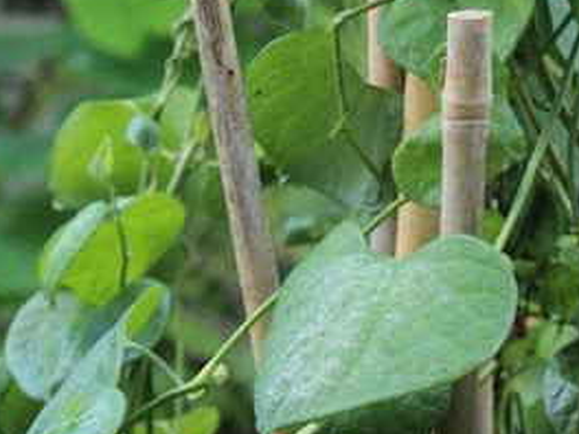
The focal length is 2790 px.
Q1. Any idea how far the green leaf at (380,325) is from the cut bamboo cane at (466,218)?
A1. roughly 51mm

